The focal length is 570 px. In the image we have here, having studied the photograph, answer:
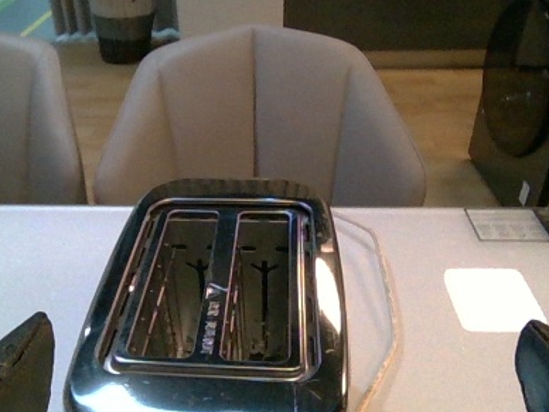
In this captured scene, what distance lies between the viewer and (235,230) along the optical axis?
40.3 centimetres

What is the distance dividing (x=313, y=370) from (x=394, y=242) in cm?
43.4

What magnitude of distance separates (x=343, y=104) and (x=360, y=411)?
1.748 ft

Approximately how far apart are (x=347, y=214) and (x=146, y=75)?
383mm

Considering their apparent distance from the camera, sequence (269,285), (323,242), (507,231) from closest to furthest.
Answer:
(323,242), (269,285), (507,231)

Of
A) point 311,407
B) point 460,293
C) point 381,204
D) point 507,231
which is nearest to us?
point 311,407

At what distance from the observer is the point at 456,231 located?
0.732 meters

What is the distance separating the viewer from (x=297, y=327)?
1.060 ft

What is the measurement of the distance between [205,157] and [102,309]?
0.601 m

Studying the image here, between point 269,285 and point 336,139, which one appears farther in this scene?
point 336,139

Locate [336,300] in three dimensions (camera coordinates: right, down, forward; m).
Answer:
(0.037, 0.058, 0.344)

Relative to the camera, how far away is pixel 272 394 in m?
0.283

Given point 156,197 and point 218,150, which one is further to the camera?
point 218,150

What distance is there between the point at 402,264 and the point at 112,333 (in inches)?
17.03

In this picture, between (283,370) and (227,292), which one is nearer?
(283,370)

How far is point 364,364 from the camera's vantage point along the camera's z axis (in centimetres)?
53.9

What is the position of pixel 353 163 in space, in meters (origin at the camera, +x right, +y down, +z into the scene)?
(0.123, -0.067, 0.901)

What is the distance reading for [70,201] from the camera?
0.863m

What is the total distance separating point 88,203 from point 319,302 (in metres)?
0.621

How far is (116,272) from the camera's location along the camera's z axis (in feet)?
1.182

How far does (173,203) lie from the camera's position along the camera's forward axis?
16.81 inches

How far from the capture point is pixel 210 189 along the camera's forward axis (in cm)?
43.7

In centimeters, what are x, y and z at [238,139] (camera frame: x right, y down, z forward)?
(-6.0, -11.0, 93.2)
